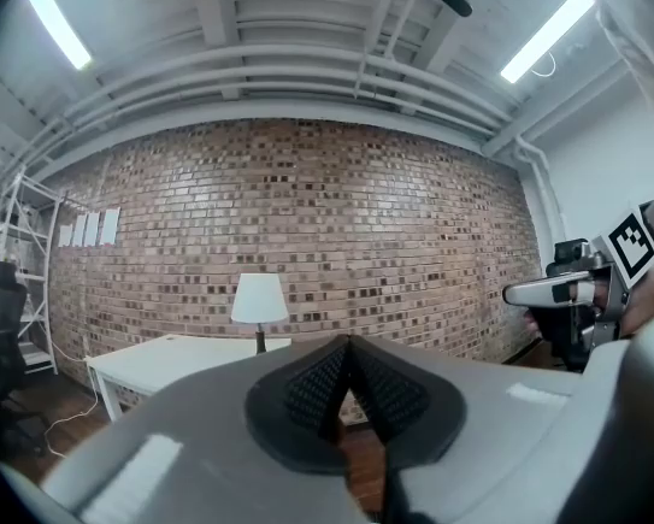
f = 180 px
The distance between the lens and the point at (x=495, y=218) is 137 centimetres.
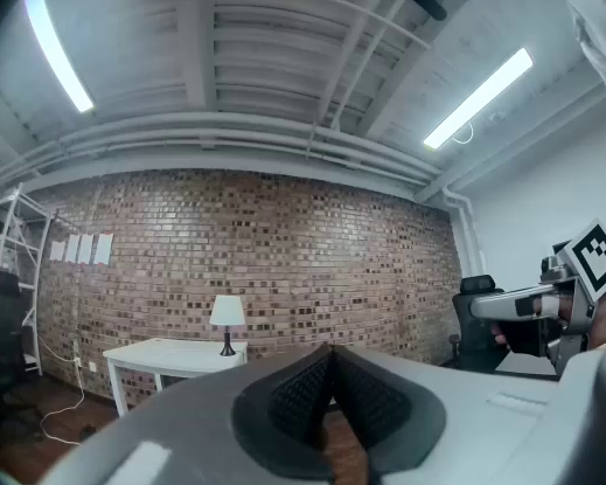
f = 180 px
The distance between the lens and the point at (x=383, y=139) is 196 centimetres.
